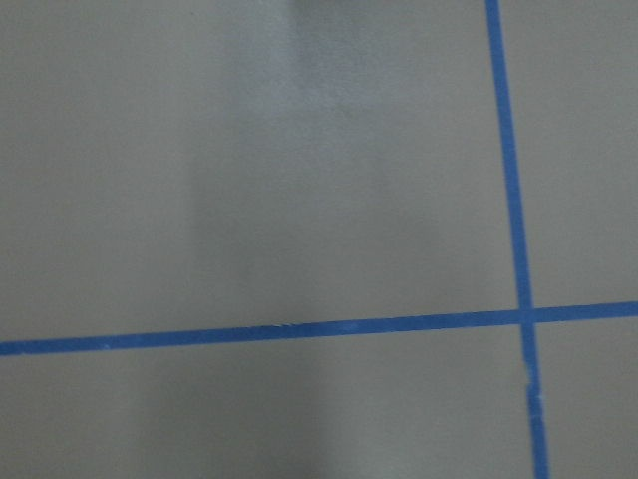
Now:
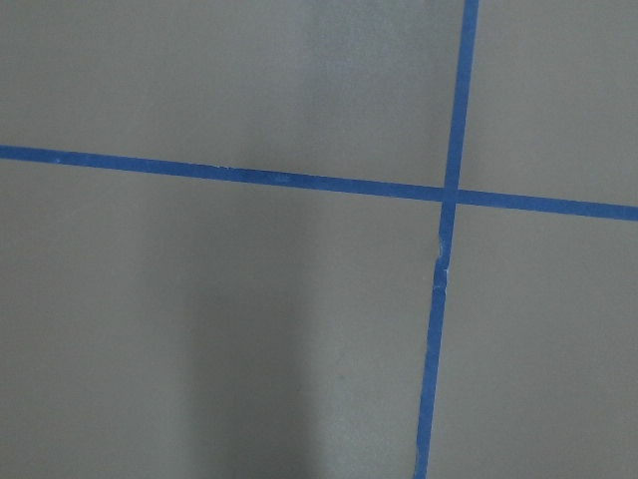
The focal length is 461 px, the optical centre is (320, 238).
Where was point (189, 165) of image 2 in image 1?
[249, 328]
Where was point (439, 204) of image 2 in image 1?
[516, 326]
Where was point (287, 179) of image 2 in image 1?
[354, 326]
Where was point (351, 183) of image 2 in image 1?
[422, 320]
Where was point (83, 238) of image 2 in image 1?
[144, 427]
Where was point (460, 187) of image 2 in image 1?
[535, 306]
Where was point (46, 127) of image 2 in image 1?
[91, 312]
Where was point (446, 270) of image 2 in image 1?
[539, 397]
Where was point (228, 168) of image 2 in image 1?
[291, 325]
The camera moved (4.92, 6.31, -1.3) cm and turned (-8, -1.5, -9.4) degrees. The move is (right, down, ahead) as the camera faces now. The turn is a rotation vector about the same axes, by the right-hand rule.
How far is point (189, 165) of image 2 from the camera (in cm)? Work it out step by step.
Match in image 1: (249, 328)
Lens distortion: small
Corrected for the turn = (249, 328) rotated by (8, 1.5, 9.4) degrees = (254, 251)
Disparity in y = 251 - 165 = 86 px
Pixels from centre = 251 - 238 = 13 px
Depth = (focal length * move down - pixels from centre * move ahead) / disparity = (461 * 6.31 - 13 * (-1.3)) / 86 = (2908.91 - (-16.9)) / 86 = 2925.81 / 86 = 34.0 cm
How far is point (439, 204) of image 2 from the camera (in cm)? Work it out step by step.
Match in image 1: (516, 326)
Lens distortion: small
Corrected for the turn = (516, 326) rotated by (8, 1.5, 9.4) degrees = (514, 293)
Disparity in y = 293 - 204 = 89 px
Pixels from centre = 293 - 238 = 55 px
Depth = (focal length * move down - pixels from centre * move ahead) / disparity = (461 * 6.31 - 55 * (-1.3)) / 89 = (2908.91 - (-71.5)) / 89 = 2980.41 / 89 = 33.5 cm
